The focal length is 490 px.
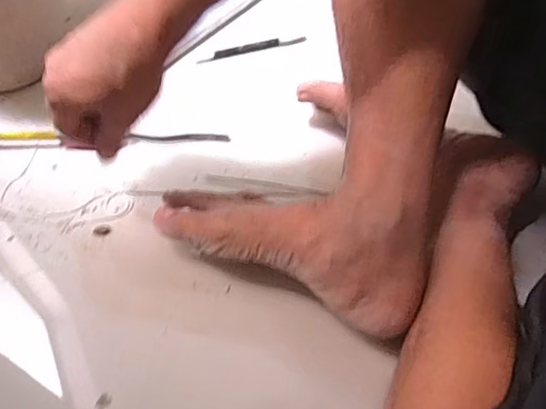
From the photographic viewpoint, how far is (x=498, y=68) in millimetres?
518

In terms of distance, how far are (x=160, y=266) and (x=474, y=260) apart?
0.949ft

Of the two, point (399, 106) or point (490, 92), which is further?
point (490, 92)

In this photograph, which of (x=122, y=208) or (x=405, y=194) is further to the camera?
(x=122, y=208)

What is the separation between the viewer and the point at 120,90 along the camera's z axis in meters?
0.37

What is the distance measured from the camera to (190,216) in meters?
0.46

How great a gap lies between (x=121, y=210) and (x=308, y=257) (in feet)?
0.71

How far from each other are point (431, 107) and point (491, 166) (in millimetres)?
139

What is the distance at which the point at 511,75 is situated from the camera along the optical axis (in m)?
0.52

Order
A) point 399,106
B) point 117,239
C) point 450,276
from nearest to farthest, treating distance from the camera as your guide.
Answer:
point 399,106 → point 450,276 → point 117,239

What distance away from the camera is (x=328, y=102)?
56.3 centimetres

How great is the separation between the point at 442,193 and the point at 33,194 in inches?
16.66

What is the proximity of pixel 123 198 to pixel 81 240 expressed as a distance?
0.07 meters

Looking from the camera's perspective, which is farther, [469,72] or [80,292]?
[469,72]

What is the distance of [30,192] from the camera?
52.3 centimetres

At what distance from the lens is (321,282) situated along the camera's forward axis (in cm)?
43.2

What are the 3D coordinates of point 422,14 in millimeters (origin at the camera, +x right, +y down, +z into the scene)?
(103, -132, 397)

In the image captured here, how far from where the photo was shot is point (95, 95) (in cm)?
36.6

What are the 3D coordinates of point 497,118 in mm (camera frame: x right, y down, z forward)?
(213, -78, 537)

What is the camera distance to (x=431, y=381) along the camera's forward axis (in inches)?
13.69

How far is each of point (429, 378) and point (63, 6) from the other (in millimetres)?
620

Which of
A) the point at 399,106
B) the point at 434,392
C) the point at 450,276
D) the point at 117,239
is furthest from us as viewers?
the point at 117,239

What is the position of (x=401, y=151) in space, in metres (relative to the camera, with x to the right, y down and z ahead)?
(0.097, -0.038, 0.415)
